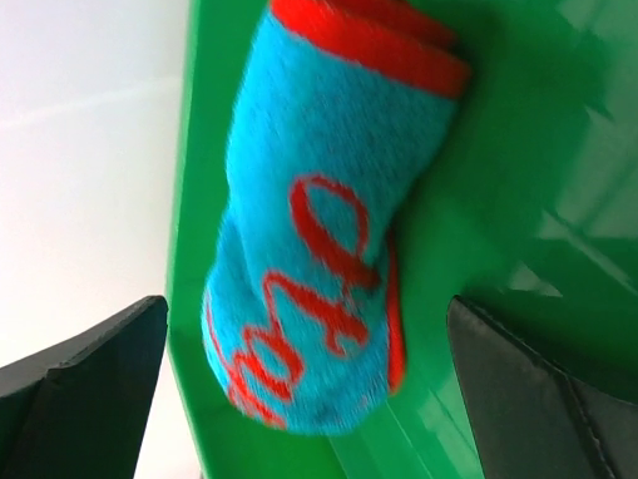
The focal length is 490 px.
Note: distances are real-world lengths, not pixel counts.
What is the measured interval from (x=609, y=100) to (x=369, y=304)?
0.275 feet

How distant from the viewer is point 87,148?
0.21m

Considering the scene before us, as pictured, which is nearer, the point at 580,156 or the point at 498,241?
the point at 580,156

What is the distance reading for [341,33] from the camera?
10.8cm

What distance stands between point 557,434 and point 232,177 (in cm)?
9.9

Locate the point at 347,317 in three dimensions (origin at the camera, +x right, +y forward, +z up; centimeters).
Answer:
(0.9, 15.1, -2.4)

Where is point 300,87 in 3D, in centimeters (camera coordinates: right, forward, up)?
(-0.4, 11.5, 3.5)

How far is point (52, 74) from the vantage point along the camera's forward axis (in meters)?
0.19

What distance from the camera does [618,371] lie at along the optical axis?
8.9 cm

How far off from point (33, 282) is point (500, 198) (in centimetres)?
23.2

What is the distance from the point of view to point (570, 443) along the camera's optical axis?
0.08 m

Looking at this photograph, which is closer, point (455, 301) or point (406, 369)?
point (455, 301)

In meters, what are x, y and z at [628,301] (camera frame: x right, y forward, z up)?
(0.067, 0.106, -0.013)

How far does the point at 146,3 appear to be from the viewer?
18.7cm

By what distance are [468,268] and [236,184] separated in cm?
7.2

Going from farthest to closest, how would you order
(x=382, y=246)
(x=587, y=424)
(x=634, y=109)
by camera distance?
(x=382, y=246), (x=634, y=109), (x=587, y=424)

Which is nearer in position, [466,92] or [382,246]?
[466,92]

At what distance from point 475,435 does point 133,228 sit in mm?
198

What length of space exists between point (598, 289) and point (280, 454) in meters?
0.16

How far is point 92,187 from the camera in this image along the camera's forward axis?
0.23m

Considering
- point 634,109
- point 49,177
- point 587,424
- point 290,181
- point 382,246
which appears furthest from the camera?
point 49,177

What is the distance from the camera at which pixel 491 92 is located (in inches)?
5.12

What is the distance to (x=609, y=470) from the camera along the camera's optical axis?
0.230 feet
